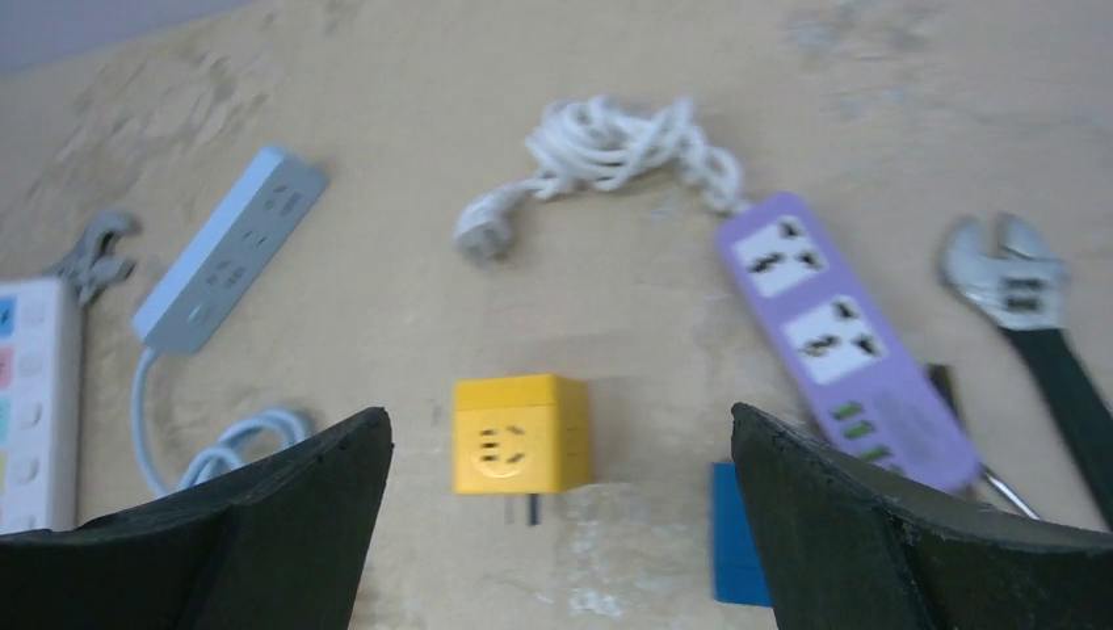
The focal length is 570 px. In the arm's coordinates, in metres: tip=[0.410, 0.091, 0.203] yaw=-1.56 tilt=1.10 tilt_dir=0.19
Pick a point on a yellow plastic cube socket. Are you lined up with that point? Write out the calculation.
Yellow plastic cube socket: pixel (520, 414)
Spot straight below the gripper: (674, 449)
Offset right in the image: about -0.066 m
Offset up in the image: about 0.016 m
Image right, in the arm's axes = (cos(yaw), sin(yaw)) = (cos(-1.56), sin(-1.56)) = (0.011, -1.000)
Image up, in the arm's axes = (-sin(yaw), cos(yaw)) = (1.000, 0.011)
Move = offset right * image right + offset up * image up = -0.066 * (0.011, -1.000) + 0.016 * (1.000, 0.011) = (0.015, 0.066) m
New position = tip + move = (0.410, 0.091) + (0.015, 0.066) = (0.425, 0.157) m
Length of the move = sqrt(0.015^2 + 0.066^2) = 0.068 m
Lined up (within 0.02 m)? 0.068 >= 0.02, so no
